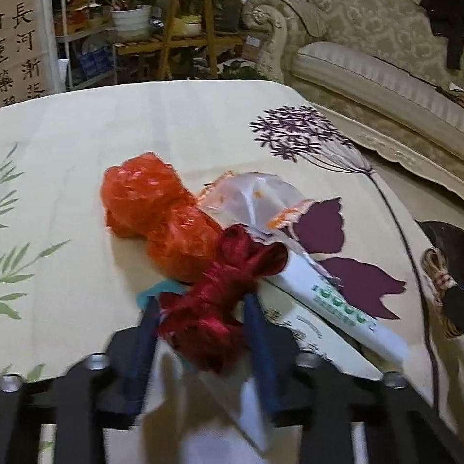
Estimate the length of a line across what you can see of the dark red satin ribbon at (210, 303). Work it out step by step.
Physical size ≈ 5.8 cm
Endpoints: (184, 357), (246, 232)
Size in pixels = √((246 − 184)² + (357 − 232)²) = 140 px
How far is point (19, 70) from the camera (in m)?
0.703
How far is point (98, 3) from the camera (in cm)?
112.3
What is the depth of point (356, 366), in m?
0.117
